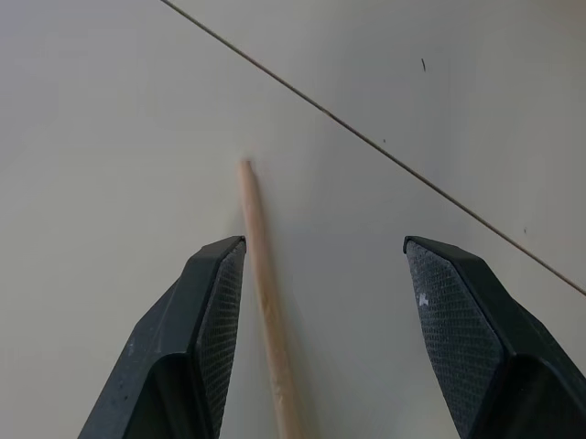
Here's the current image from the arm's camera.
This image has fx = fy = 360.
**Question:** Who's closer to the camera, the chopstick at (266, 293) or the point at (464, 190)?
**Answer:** The chopstick at (266, 293)

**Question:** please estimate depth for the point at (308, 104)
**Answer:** 13 cm

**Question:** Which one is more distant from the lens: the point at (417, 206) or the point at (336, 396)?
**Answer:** The point at (417, 206)

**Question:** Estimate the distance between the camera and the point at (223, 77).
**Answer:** 12 cm

